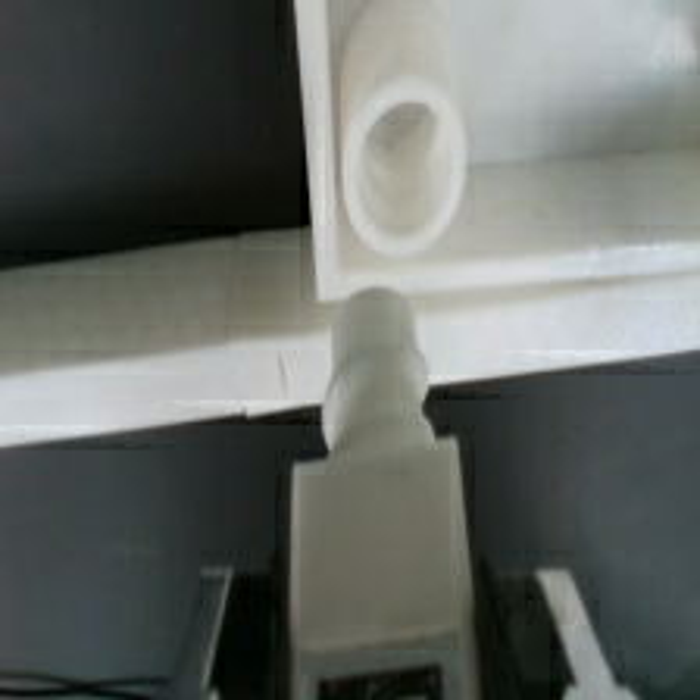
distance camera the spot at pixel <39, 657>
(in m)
0.322 m
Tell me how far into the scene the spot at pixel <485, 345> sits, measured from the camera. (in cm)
16.7 cm
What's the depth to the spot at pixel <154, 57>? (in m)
0.151 m
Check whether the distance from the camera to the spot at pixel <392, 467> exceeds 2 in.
yes
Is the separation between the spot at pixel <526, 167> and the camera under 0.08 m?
no
